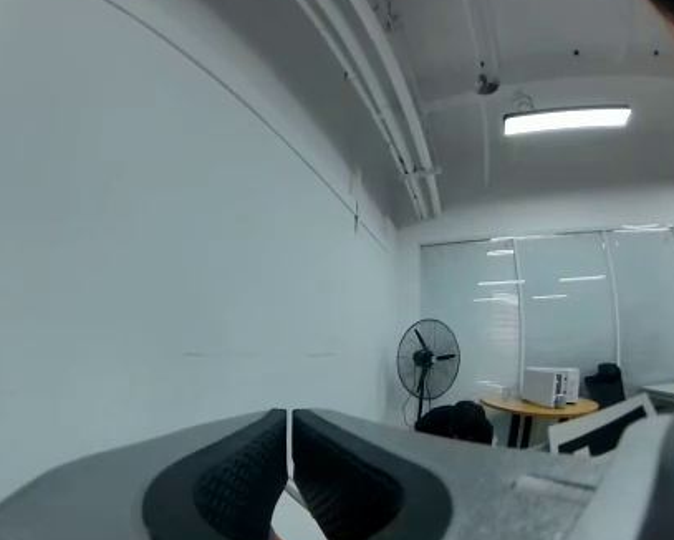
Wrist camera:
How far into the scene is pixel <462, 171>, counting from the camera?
Estimated at 127.1 inches.
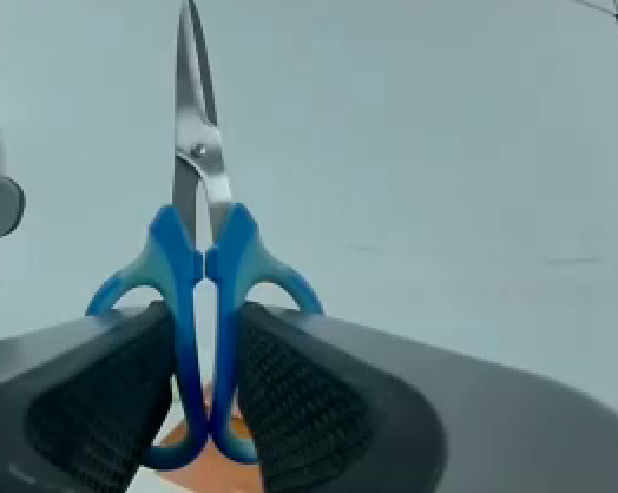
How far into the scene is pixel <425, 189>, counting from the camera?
Estimated at 46.6 inches.
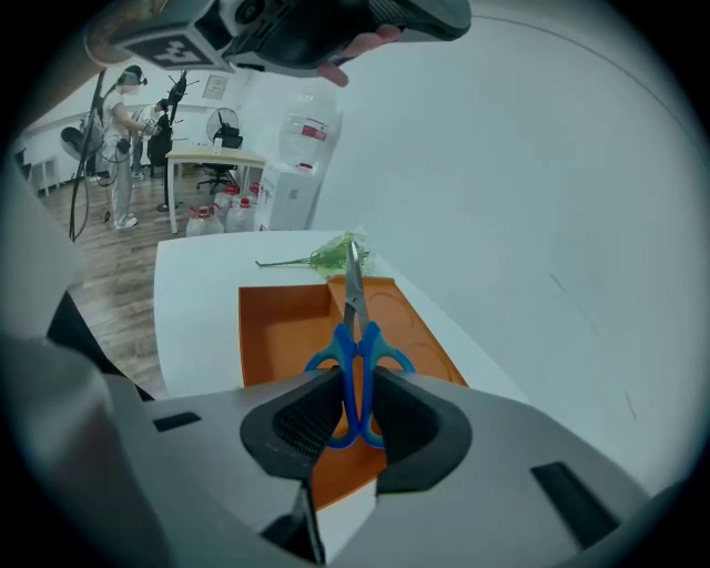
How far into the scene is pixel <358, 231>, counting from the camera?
Estimated at 15.7 inches.
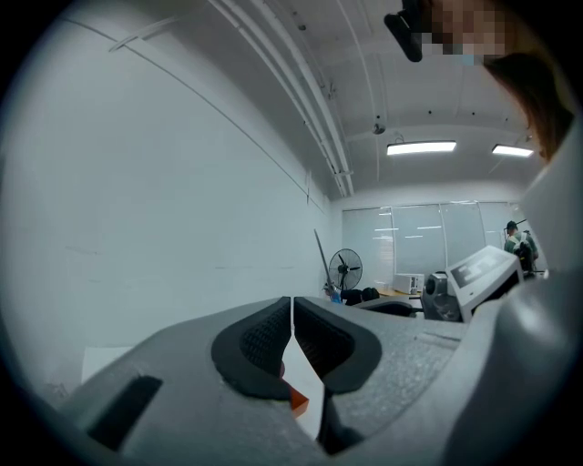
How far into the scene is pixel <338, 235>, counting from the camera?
Estimated at 124.1 inches.
